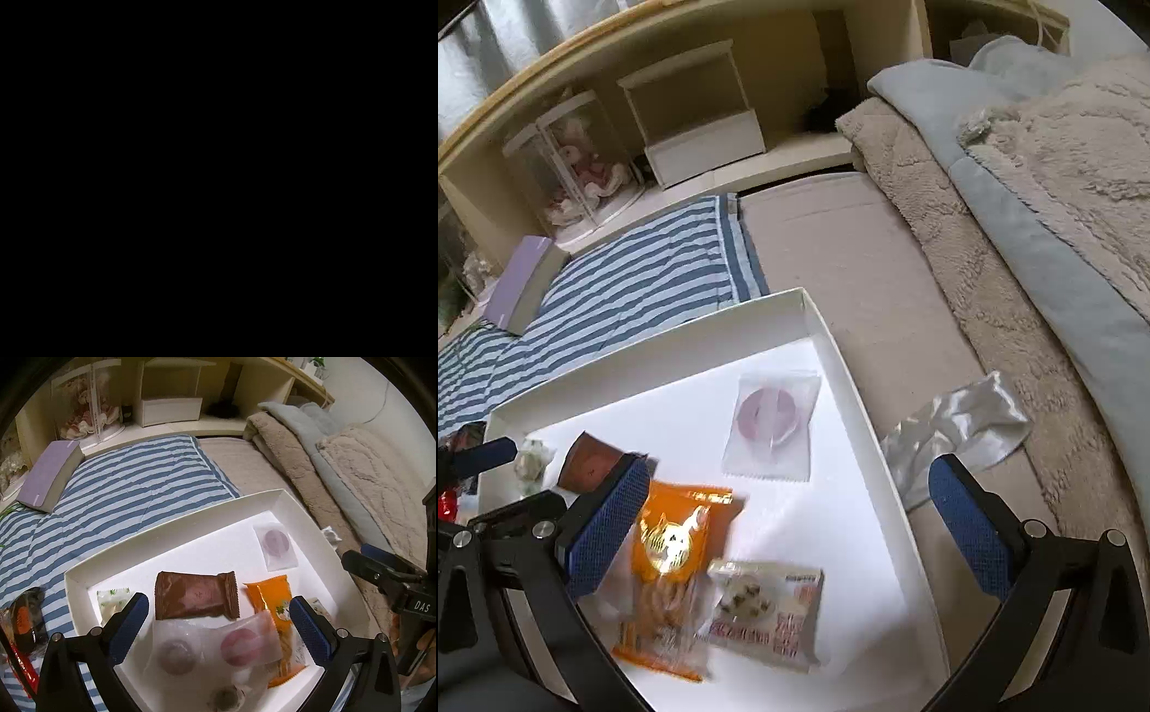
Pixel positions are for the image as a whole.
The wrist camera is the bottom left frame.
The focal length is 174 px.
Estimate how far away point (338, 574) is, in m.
0.182
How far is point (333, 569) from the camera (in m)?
0.187
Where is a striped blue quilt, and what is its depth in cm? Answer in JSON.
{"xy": [123, 488], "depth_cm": 18.4}
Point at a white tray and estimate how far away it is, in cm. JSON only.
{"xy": [82, 578], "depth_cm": 12.0}
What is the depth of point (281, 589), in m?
0.168
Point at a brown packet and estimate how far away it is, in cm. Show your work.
Location: (195, 594)
Endpoints: (196, 574), (196, 618)
Span in pixels = 618 - 574 = 44 px
Physical span ≈ 3.9 cm
Distance = focal length × physical span / span in pixels = 174 × 3.9 / 44 = 15.4 cm
